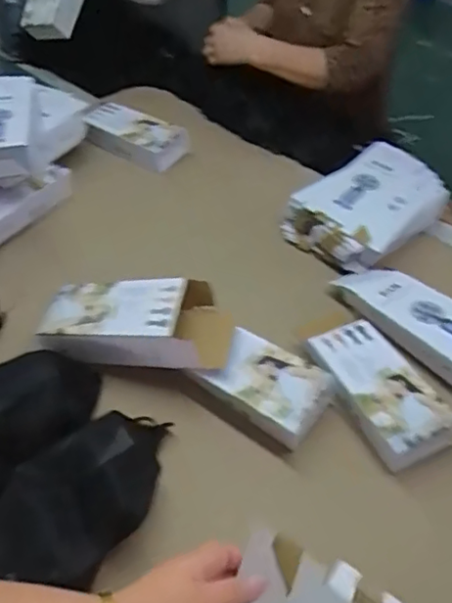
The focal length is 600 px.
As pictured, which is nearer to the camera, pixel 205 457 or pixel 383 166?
pixel 205 457

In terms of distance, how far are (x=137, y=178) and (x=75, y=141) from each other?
12.2 cm

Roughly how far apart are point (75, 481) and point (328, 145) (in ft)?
2.727

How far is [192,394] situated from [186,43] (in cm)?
93.2

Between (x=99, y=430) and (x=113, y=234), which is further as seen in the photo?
(x=113, y=234)

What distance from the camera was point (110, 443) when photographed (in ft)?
2.189

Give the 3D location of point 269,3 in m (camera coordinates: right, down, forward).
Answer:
(0.101, -0.691, 1.359)

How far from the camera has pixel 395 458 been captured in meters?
0.722

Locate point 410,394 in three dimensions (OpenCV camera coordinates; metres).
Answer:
(0.225, 0.114, 0.738)

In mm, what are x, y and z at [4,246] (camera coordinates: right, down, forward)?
(-344, -86, 915)

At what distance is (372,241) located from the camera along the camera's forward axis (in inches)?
35.75

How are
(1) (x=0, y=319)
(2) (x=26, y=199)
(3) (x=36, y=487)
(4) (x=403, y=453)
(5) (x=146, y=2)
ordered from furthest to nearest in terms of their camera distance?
(5) (x=146, y=2)
(2) (x=26, y=199)
(1) (x=0, y=319)
(4) (x=403, y=453)
(3) (x=36, y=487)

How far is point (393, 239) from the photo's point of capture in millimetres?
927

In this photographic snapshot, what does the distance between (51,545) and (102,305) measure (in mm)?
300

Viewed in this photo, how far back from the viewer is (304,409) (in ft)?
2.351

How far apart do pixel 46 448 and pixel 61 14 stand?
0.896m

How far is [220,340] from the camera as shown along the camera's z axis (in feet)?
2.691

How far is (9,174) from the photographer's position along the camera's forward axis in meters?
0.870

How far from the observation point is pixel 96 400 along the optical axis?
0.776m

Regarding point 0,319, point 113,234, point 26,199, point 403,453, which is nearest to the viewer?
point 403,453

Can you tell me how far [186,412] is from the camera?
0.756m

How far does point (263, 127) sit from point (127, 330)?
60.3 centimetres

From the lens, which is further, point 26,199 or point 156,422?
point 26,199
